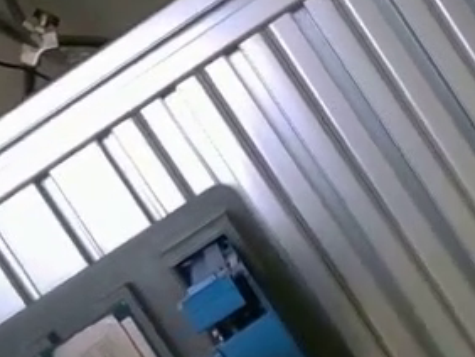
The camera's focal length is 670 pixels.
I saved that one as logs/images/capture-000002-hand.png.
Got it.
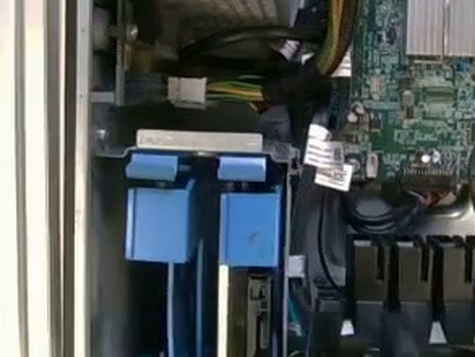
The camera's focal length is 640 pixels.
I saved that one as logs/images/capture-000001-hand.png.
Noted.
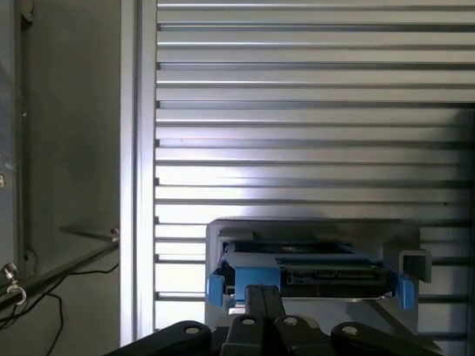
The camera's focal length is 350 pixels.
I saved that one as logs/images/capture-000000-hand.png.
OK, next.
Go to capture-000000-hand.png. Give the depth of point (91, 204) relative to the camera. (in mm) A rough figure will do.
1181

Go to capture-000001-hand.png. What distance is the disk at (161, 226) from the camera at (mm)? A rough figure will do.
234

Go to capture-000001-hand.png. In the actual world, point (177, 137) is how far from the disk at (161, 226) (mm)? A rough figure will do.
33

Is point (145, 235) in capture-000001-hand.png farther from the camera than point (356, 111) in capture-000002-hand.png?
no

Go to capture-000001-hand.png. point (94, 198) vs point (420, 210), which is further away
point (420, 210)

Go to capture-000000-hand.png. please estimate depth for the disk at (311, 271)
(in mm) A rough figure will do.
200

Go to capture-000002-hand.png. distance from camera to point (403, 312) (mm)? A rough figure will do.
348

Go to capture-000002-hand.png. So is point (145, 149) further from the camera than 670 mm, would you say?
no

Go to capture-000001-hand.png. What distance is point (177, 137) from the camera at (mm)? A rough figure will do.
230

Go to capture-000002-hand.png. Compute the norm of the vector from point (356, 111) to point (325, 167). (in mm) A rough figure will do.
33

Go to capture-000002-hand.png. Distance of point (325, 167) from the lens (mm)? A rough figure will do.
346

